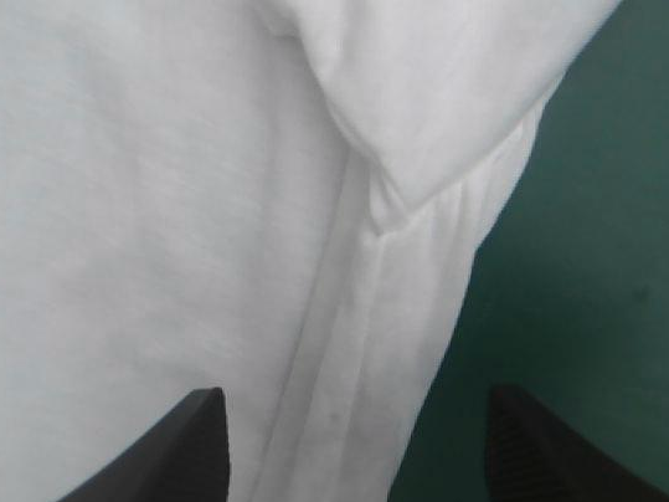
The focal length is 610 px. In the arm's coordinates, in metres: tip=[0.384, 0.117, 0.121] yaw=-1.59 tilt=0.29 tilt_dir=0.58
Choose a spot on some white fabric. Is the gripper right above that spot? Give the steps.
White fabric: at (240, 195)
Going straight down, the gripper lands at: (368, 383)
Error right in the picture ≈ -0.036 m
Error up in the picture ≈ 0.046 m
Picture right, in the arm's axes = (cos(yaw), sin(yaw)) = (cos(-1.59), sin(-1.59)) = (-0.019, -1.000)
Picture up, in the arm's axes = (-sin(yaw), cos(yaw)) = (1.000, -0.019)
Move = error right * picture right + error up * picture up = -0.036 * (-0.019, -1.000) + 0.046 * (1.000, -0.019) = (0.047, 0.035) m
Target = tip + move = (0.384, 0.117) + (0.047, 0.035) = (0.431, 0.152) m
Length of the move = sqrt(0.047^2 + 0.035^2) = 0.059 m
Lined up (within 0.02 m)? 0.059 >= 0.02, so no
